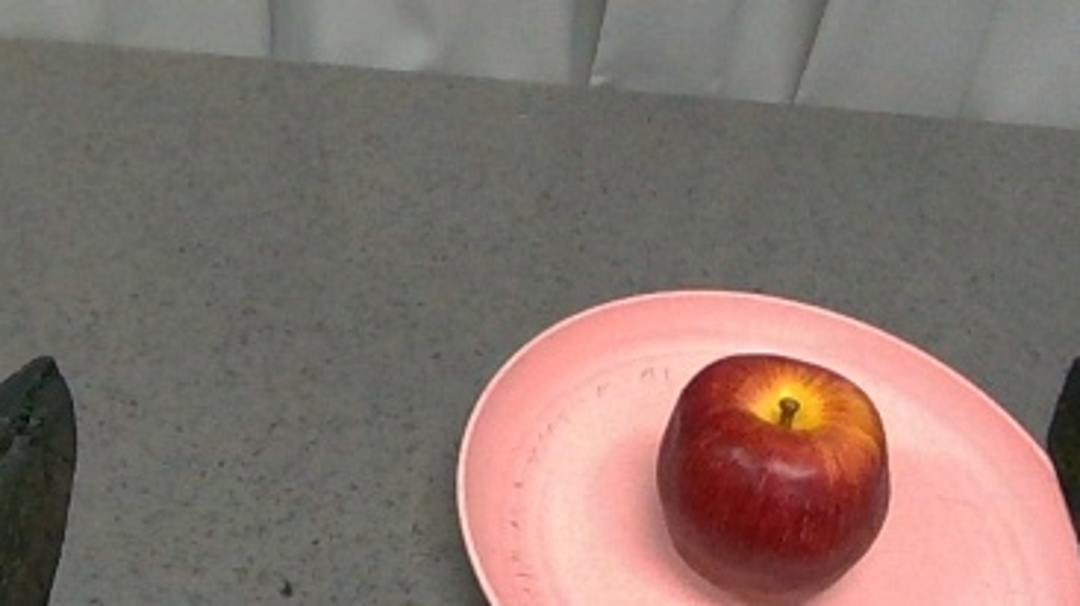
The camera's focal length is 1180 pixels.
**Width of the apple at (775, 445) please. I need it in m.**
Approximately 0.073m.

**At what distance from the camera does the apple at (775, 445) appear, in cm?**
Approximately 37.5cm.

